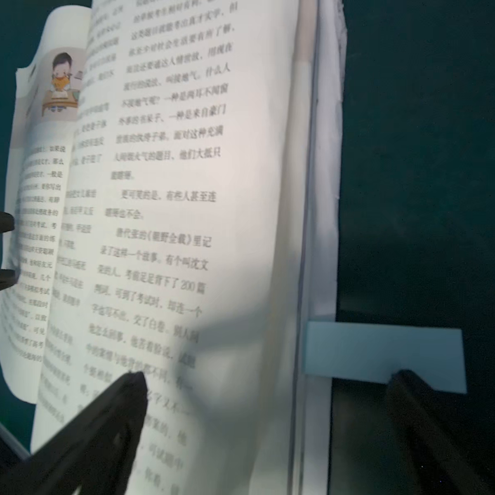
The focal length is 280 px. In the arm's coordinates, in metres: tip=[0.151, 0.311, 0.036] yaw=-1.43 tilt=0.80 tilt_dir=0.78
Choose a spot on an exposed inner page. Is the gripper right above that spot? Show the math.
Exposed inner page: pixel (161, 303)
Spot straight below the gripper: (292, 376)
Error right in the picture ~ -0.049 m
Error up in the picture ~ 0.027 m
Picture right, in the arm's axes = (cos(yaw), sin(yaw)) = (cos(-1.43), sin(-1.43)) = (0.140, -0.990)
Picture up, in the arm's axes = (-sin(yaw), cos(yaw)) = (0.990, 0.140)
Move = error right * picture right + error up * picture up = -0.049 * (0.140, -0.990) + 0.027 * (0.990, 0.140) = (0.020, 0.052) m
New position = tip + move = (0.151, 0.311) + (0.020, 0.052) = (0.171, 0.363) m
Distance to move = sqrt(0.020**2 + 0.052**2) = 0.056 m
Lined up (within 0.02 m)? 0.056 >= 0.02, so no
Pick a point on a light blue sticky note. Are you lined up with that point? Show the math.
Light blue sticky note: pixel (353, 351)
Spot straight below the gripper: (292, 376)
Error right in the picture ~ 0.025 m
Error up in the picture ~ 0.012 m
Picture right, in the arm's axes = (cos(yaw), sin(yaw)) = (cos(-1.43), sin(-1.43)) = (0.140, -0.990)
Picture up, in the arm's axes = (-sin(yaw), cos(yaw)) = (0.990, 0.140)
Move = error right * picture right + error up * picture up = 0.025 * (0.140, -0.990) + 0.012 * (0.990, 0.140) = (0.015, -0.023) m
New position = tip + move = (0.151, 0.311) + (0.015, -0.023) = (0.166, 0.288) m
Distance to move = sqrt(0.015**2 + (-0.023)**2) = 0.027 m
Lined up (within 0.02 m)? 0.027 >= 0.02, so no
